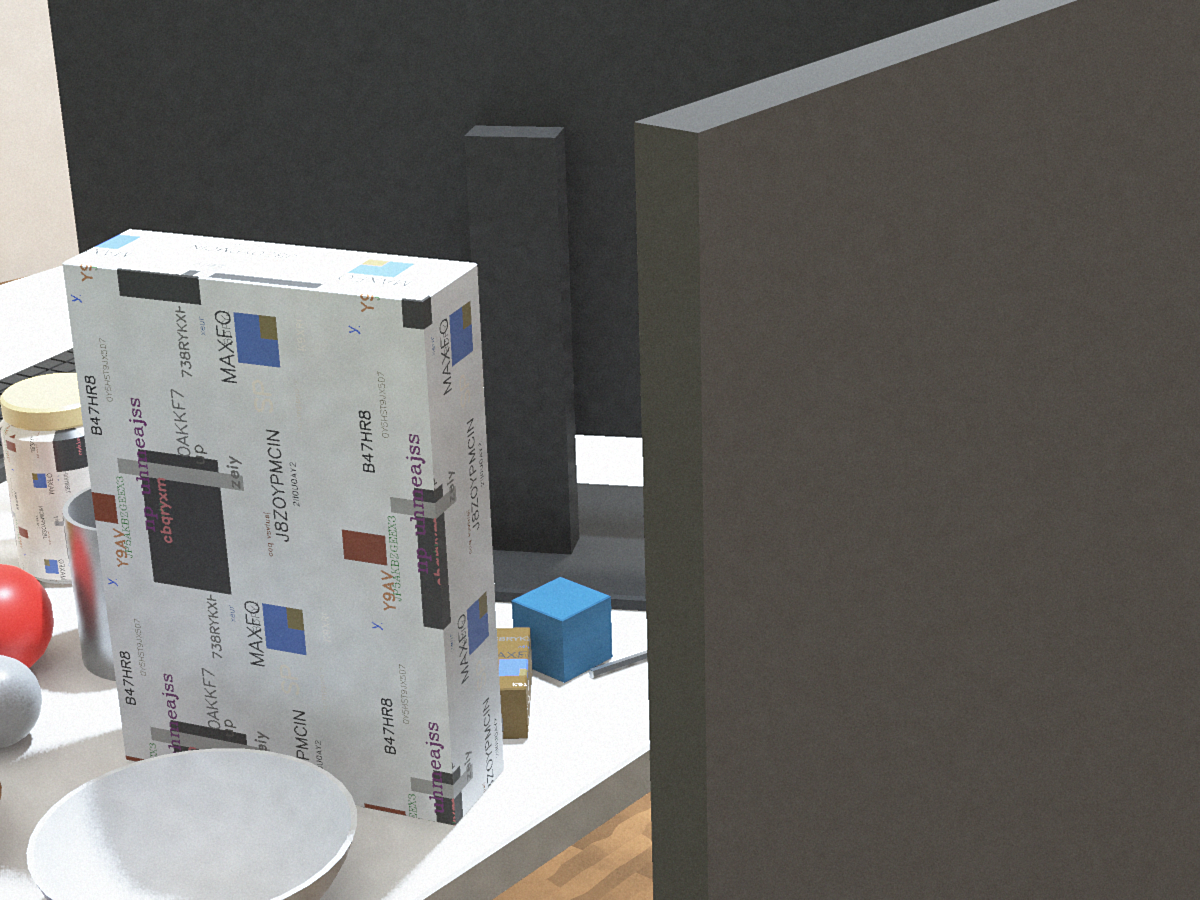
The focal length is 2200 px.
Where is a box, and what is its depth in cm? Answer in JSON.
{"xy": [294, 508], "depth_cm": 108.7}
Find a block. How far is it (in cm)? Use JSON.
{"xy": [565, 627], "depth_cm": 124.8}
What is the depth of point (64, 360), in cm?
174.2
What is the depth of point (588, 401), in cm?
138.3
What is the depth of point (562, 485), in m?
1.379
